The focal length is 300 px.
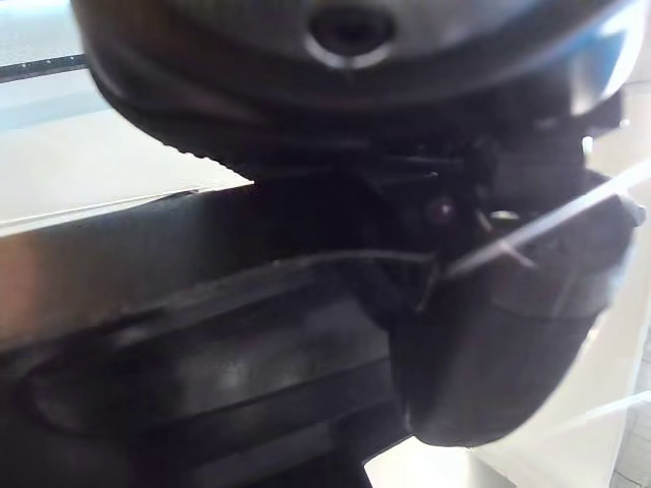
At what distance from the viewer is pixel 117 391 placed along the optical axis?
0.290 ft

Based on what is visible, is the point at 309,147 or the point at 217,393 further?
the point at 217,393

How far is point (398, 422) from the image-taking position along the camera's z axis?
4.25 inches

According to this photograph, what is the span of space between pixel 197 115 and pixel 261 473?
11.1 centimetres

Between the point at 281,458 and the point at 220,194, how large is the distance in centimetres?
9.1

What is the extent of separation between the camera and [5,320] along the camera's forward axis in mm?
78

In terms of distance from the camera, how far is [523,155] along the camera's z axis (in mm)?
42

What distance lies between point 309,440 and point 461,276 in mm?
88

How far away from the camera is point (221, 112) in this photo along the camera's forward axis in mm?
43

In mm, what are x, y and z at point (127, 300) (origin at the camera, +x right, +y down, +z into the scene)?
(-55, 10, 79)

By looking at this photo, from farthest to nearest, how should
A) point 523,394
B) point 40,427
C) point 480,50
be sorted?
point 40,427 → point 523,394 → point 480,50

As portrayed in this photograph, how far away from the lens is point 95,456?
3.49 inches

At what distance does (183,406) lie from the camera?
93mm

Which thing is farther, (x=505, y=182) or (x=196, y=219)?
(x=196, y=219)

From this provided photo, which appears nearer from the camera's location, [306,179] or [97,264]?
[306,179]

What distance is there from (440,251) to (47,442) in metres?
0.12

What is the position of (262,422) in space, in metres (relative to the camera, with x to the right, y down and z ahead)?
(-0.025, 0.054, 0.100)

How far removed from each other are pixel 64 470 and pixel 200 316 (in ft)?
0.20

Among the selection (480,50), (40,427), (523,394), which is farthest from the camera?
(40,427)

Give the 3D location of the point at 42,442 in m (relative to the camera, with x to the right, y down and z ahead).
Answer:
(-0.084, 0.051, 0.083)

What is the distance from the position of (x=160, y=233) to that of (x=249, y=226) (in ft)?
0.13

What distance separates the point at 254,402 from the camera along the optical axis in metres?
0.10

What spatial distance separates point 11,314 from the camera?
80 millimetres
